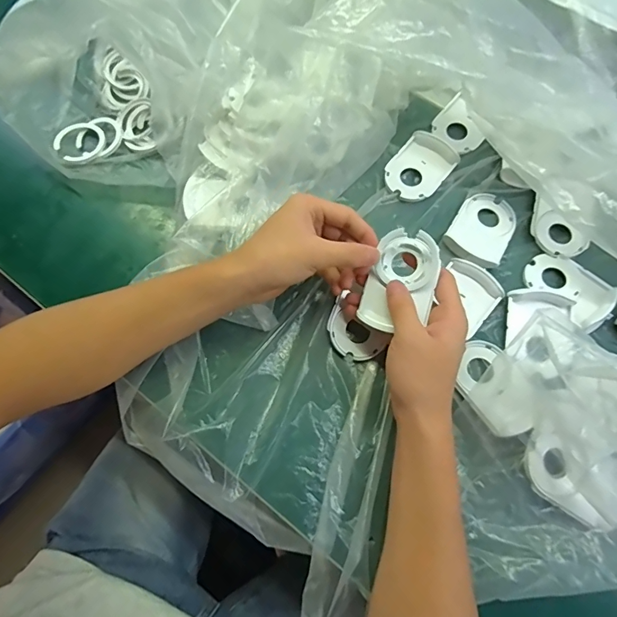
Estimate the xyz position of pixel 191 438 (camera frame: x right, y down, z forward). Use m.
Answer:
(-0.091, 0.101, 0.317)

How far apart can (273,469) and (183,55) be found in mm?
409

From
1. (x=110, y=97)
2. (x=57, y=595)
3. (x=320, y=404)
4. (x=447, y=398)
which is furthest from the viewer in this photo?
(x=110, y=97)

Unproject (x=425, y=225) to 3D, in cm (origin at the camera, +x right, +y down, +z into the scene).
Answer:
(12.1, -8.6, 42.1)

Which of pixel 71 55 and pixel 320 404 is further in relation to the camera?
pixel 71 55

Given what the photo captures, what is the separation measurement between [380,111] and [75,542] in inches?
22.74

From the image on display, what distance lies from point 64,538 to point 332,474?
1.140ft

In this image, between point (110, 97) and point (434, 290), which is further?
point (110, 97)

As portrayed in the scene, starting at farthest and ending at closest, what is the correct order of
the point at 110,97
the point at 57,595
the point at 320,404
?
the point at 110,97 → the point at 57,595 → the point at 320,404

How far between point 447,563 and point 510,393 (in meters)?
0.15

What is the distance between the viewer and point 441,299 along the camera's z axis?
325 mm

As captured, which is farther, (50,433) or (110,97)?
(50,433)

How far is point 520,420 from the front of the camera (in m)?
0.34

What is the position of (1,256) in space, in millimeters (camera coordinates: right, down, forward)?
(-295, -50, 391)

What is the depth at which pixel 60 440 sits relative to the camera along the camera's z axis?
1043 mm

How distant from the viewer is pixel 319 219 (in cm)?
34.1

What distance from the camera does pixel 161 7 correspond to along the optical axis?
17.58 inches

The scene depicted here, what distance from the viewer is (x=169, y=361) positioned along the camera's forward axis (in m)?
0.36

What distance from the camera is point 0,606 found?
40.2cm

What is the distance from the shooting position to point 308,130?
0.37 metres

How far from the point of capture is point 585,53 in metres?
0.40

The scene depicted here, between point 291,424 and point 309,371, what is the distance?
0.152ft

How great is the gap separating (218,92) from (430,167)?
0.23 metres
